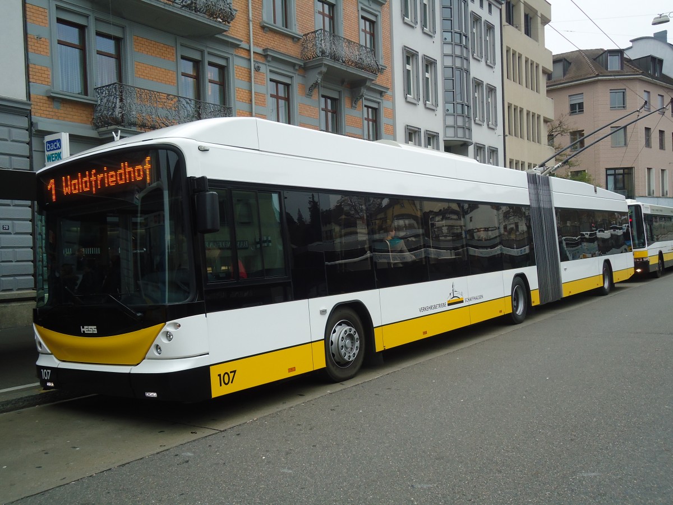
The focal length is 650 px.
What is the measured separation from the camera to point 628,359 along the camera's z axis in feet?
29.2

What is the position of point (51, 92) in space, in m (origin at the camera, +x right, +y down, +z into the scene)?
(-6.58, -3.70, 15.11)

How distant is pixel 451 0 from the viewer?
1293 inches

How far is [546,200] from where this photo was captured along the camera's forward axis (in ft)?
51.0

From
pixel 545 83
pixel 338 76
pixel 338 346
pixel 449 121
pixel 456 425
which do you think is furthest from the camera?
pixel 545 83

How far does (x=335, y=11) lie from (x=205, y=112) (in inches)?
344

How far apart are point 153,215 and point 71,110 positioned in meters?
11.0

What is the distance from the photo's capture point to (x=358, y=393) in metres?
7.59

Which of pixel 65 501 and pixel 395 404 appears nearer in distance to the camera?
pixel 65 501

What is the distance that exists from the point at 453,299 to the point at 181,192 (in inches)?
235

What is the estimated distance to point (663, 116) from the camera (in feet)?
207

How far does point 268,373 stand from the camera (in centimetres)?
693

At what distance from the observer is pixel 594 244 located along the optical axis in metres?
18.4

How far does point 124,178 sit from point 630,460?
16.6 feet

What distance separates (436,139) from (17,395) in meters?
26.4

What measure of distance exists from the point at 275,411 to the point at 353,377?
1.80m

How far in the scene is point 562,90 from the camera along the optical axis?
2392 inches

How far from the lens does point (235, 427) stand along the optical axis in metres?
6.34

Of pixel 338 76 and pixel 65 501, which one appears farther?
pixel 338 76

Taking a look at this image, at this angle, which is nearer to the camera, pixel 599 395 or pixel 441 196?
pixel 599 395

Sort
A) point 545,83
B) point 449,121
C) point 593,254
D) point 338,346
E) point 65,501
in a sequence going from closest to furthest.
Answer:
point 65,501 → point 338,346 → point 593,254 → point 449,121 → point 545,83

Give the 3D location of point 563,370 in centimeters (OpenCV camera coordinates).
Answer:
(289, 150, 830)

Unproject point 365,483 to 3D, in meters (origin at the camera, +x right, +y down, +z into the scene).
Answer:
(0.20, 1.60, 4.54)
